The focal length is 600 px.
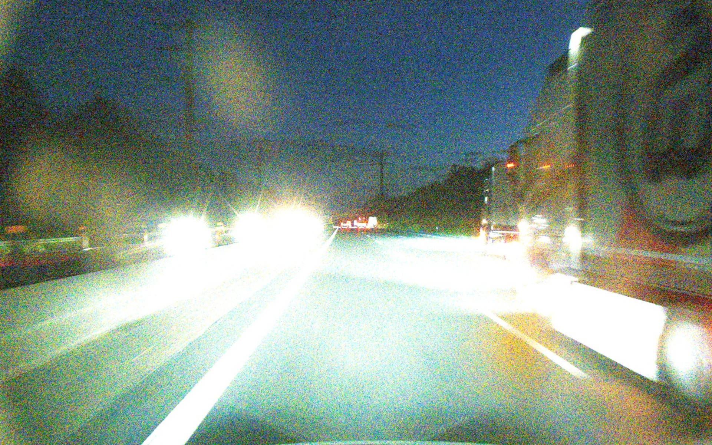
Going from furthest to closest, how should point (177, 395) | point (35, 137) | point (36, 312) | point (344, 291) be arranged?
1. point (35, 137)
2. point (344, 291)
3. point (36, 312)
4. point (177, 395)

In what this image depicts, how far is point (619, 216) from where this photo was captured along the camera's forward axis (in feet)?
20.2

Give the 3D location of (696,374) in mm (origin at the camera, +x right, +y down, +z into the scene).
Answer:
(2696, 1196, 4830)

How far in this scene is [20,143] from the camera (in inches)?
2055

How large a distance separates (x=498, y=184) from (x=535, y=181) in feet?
58.9

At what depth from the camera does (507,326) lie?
877cm

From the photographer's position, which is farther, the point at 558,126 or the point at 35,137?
the point at 35,137

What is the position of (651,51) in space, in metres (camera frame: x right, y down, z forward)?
(2.69, -1.48, 5.56)

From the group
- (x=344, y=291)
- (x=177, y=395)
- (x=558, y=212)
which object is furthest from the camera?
(x=344, y=291)

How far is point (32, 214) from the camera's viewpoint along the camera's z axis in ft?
166

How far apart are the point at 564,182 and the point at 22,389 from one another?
644 cm

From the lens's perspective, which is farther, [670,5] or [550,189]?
[550,189]

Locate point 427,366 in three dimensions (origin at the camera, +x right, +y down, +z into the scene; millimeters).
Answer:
(695, 1488, 6351)

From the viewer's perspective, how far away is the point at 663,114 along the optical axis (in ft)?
17.4

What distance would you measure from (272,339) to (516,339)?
3163mm

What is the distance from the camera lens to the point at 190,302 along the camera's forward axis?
11038 mm

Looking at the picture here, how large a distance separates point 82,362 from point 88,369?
0.43 m

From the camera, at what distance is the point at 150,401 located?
501 centimetres

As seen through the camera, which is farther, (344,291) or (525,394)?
(344,291)

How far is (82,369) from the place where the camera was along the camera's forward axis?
6.06m

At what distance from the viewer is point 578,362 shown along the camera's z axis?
661 cm

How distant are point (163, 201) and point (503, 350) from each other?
77199mm

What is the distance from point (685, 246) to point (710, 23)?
168cm
